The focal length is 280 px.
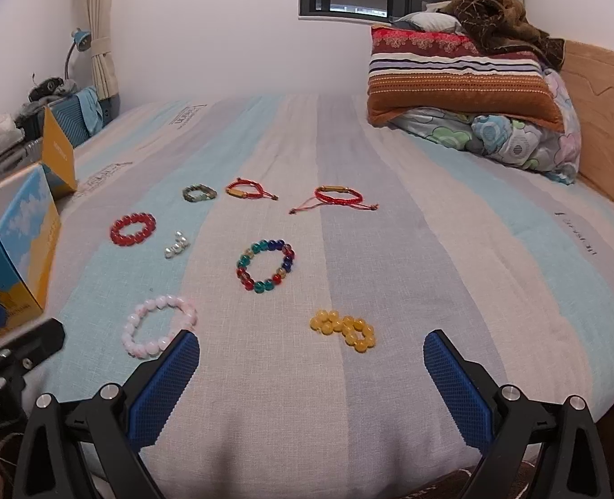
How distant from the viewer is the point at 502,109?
0.584 metres

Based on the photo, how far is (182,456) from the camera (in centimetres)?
13.3

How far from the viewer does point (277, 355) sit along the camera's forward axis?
0.203 metres

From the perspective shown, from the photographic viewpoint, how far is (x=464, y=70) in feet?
2.028

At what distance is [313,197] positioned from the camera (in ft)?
1.296

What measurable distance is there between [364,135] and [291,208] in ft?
1.661

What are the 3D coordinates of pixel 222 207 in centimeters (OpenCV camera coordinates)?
(-11.8, -5.8, 37.2)

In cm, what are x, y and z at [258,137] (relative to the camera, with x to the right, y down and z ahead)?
(-13.2, -30.3, 70.0)

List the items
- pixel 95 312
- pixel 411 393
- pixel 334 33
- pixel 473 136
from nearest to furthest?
pixel 411 393, pixel 95 312, pixel 473 136, pixel 334 33

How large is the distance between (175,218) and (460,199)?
1.490 feet

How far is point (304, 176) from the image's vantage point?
1.532ft

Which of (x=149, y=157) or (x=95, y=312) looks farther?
(x=149, y=157)

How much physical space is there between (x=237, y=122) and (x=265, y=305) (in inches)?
31.28

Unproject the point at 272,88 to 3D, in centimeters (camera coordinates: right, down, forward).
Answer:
(-16.4, -74.9, 112.5)

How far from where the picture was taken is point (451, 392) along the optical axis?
3.09 inches

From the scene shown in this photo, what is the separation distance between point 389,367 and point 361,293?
0.262 ft

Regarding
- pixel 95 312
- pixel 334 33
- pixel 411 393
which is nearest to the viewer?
pixel 411 393

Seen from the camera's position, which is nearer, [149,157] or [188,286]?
[188,286]

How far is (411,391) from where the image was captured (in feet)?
0.576

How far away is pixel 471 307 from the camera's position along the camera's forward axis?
23.6 cm

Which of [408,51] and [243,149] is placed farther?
[408,51]

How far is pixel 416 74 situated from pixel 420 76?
0.017 metres

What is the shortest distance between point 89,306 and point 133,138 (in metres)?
0.824
